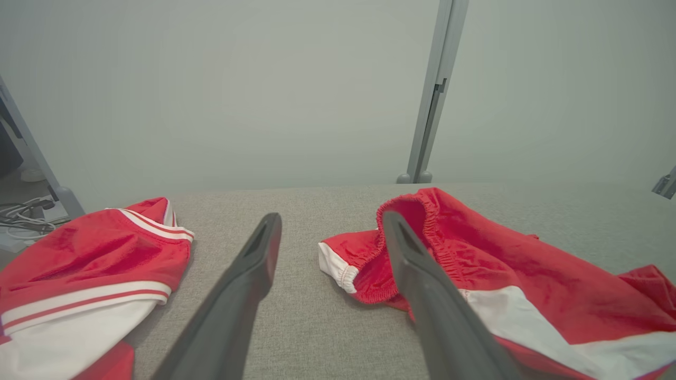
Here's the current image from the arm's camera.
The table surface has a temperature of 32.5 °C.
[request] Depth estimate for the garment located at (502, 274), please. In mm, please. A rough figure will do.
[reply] 195mm
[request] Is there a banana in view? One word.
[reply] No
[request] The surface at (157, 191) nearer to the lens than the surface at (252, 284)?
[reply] No
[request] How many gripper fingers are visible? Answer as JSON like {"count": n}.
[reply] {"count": 2}
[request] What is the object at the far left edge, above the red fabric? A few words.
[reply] Some tangled cables
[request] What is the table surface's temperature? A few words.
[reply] 32.5 °C
